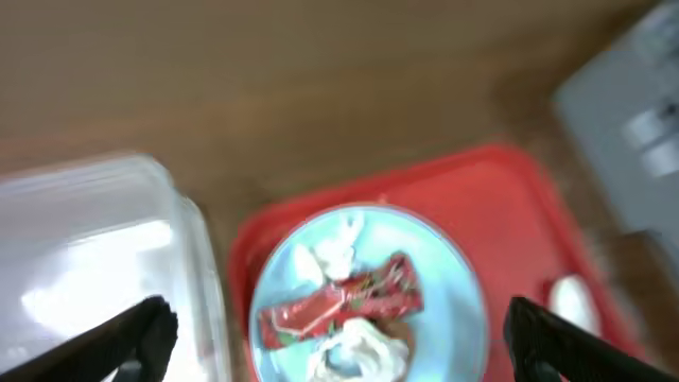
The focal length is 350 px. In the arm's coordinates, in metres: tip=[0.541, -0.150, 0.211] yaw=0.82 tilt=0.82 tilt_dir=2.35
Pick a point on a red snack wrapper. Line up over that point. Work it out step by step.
Red snack wrapper: at (345, 306)
Spot straight below the gripper: (327, 319)
Error right in the picture ~ 0.015 m
Error up in the picture ~ 0.011 m
Picture right, in the arm's axes = (cos(yaw), sin(yaw)) = (cos(0.82), sin(0.82)) = (0.682, 0.731)
Picture up, in the arm's axes = (-sin(yaw), cos(yaw)) = (-0.731, 0.682)
Move = error right * picture right + error up * picture up = 0.015 * (0.682, 0.731) + 0.011 * (-0.731, 0.682) = (0.002, 0.018) m
Target = tip + move = (0.541, -0.150) + (0.002, 0.018) = (0.543, -0.132) m
Distance to move = sqrt(0.002**2 + 0.018**2) = 0.018 m
Lined up to begin with (within 0.02 m)? 0.018 < 0.02, so yes
